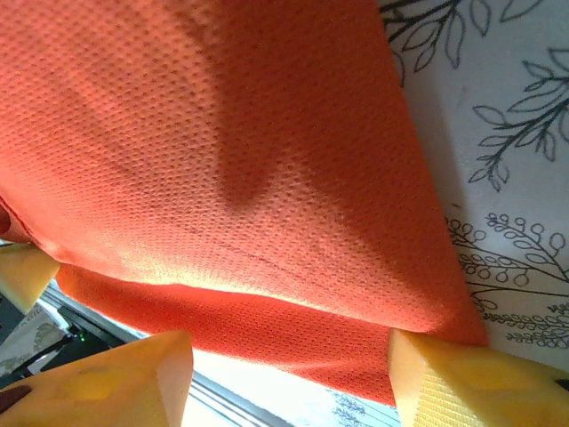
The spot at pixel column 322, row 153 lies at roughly 58mm from the camera.
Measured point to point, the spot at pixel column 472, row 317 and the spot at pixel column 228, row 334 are 89mm apart.
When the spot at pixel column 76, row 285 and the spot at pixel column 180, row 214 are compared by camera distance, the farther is the spot at pixel column 76, row 285.
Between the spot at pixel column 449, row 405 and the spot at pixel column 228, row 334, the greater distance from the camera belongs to the spot at pixel column 228, row 334.
